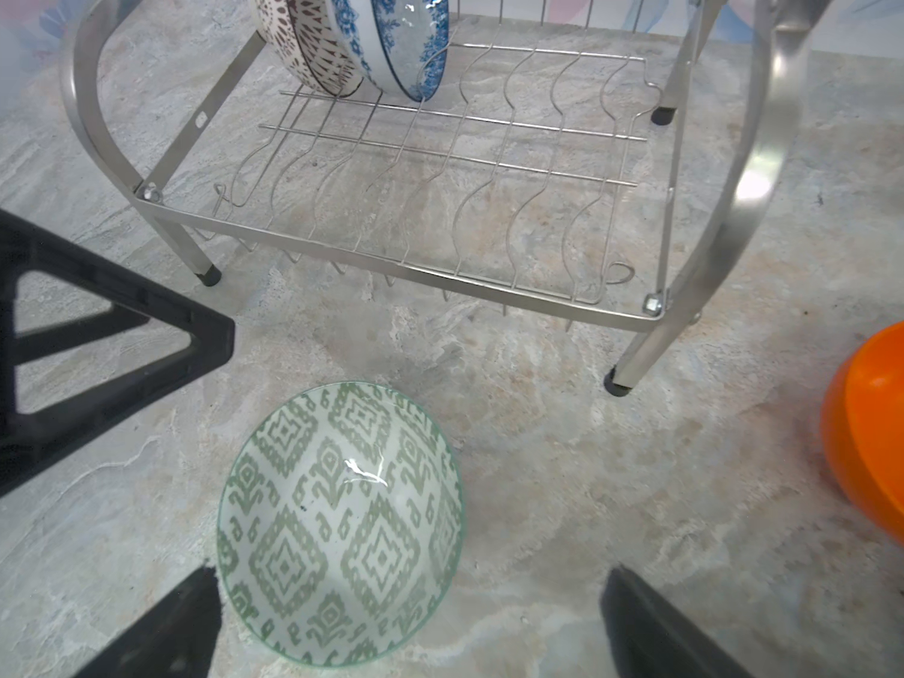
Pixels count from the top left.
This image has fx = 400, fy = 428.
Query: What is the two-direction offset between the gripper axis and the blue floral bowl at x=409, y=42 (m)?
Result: To line the gripper up with the blue floral bowl at x=409, y=42 in its own frame, it should move 0.009 meters to the left and 0.155 meters up.
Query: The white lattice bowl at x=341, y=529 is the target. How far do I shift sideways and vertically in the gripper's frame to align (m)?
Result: It's 0.047 meters to the left and 0.104 meters down in the gripper's frame.
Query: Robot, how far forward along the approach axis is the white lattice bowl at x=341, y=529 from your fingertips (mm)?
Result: The white lattice bowl at x=341, y=529 is 111 millimeters ahead.
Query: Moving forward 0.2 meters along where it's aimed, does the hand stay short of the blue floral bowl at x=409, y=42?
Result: yes
